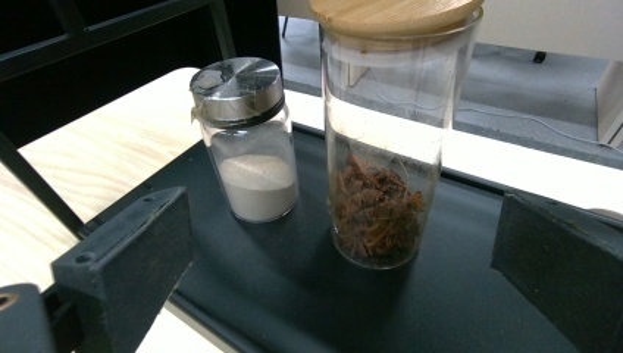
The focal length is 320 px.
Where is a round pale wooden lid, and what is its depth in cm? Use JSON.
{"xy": [365, 18], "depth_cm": 10.9}
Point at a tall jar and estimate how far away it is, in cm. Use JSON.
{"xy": [397, 44], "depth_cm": 11.0}
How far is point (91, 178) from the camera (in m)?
0.31
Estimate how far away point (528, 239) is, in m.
0.08
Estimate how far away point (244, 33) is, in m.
1.17
